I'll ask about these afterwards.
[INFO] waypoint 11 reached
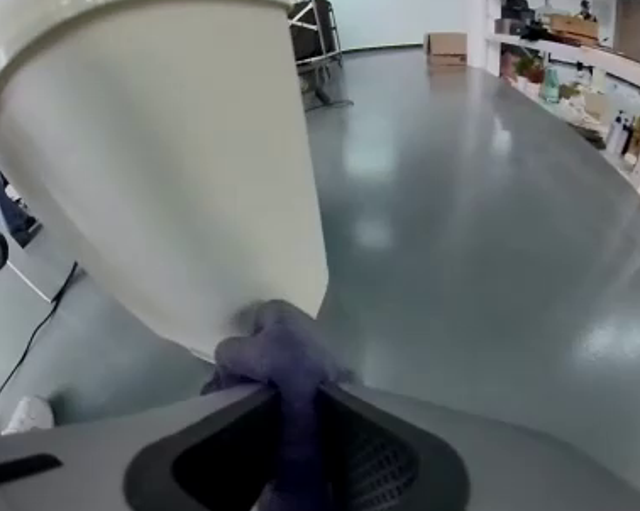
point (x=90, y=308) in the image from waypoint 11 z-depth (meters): 0.462
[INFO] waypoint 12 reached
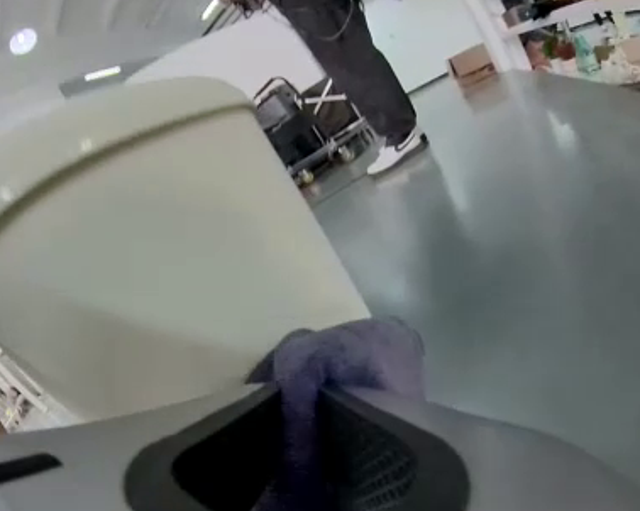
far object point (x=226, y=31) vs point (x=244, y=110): point (x=226, y=31)
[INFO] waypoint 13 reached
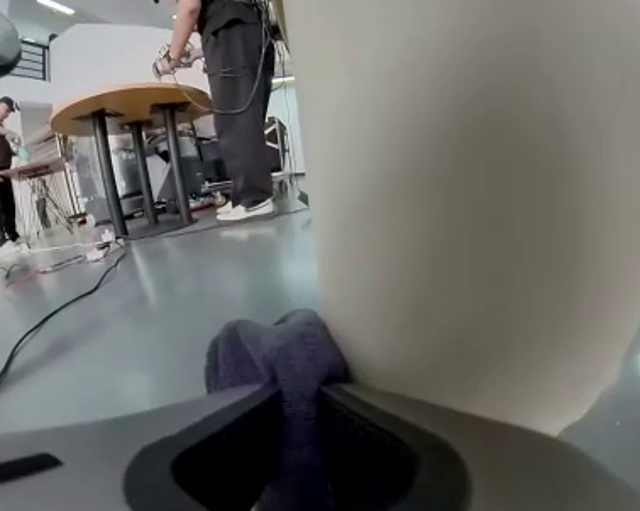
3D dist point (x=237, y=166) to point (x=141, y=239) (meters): 0.648
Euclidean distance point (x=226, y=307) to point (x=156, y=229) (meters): 1.232
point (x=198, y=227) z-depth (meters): 1.288
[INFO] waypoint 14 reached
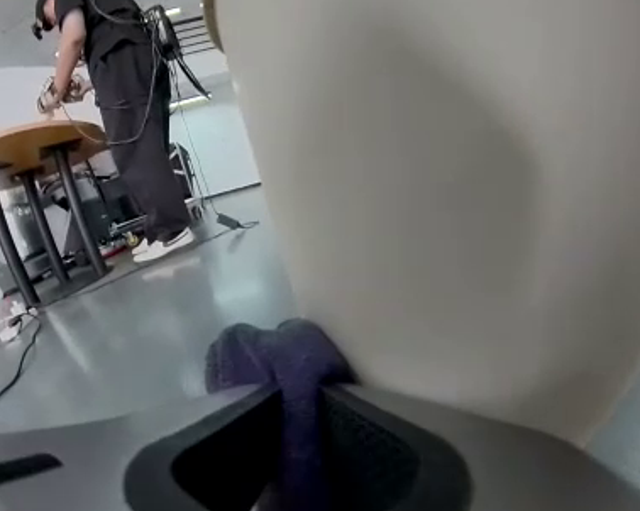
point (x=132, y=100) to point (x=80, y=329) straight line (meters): 0.897
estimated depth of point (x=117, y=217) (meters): 1.726
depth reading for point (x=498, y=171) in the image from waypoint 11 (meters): 0.589
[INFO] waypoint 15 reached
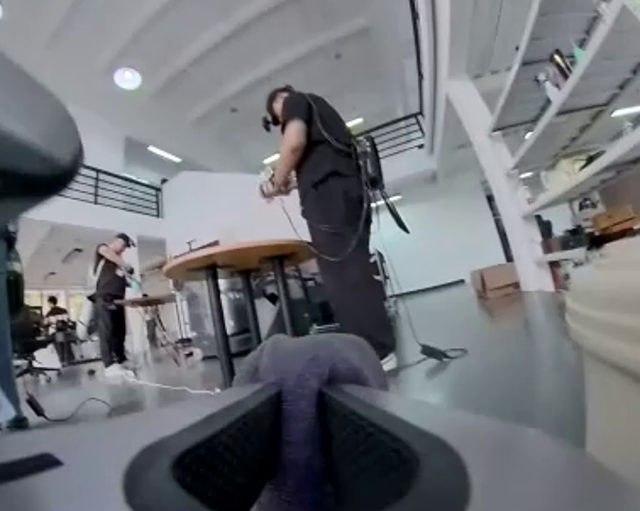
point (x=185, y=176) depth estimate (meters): 4.941
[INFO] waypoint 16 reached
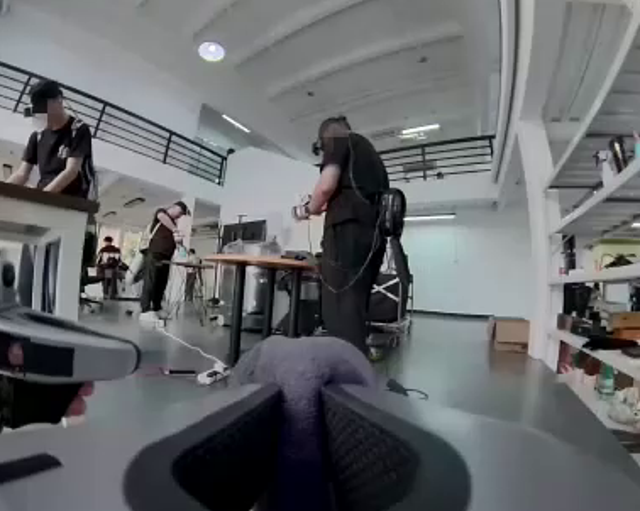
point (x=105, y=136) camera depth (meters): 3.725
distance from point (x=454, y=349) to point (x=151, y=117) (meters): 6.717
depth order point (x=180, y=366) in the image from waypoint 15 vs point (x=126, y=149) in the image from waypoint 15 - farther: point (x=126, y=149) in the image from waypoint 15
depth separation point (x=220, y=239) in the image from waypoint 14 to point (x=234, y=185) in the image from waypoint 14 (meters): 4.309
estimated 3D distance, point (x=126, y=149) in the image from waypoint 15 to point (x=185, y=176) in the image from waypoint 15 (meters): 2.045
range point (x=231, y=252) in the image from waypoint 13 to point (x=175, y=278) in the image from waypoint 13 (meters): 0.228
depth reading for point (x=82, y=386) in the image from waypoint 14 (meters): 0.315
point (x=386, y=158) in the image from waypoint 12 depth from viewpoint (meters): 1.260
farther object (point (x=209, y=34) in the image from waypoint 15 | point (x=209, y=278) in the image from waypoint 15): point (x=209, y=34) in the image from waypoint 15
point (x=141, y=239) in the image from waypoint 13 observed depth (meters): 1.165
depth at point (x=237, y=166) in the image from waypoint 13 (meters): 1.174
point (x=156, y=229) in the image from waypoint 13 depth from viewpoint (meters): 1.379
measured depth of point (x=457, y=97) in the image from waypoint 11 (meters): 1.141
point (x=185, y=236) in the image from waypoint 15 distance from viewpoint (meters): 4.678
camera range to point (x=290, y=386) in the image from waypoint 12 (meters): 0.098
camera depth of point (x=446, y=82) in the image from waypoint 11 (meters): 1.430
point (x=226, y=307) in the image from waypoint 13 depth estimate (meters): 0.489
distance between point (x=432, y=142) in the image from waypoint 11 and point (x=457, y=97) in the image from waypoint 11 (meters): 0.695
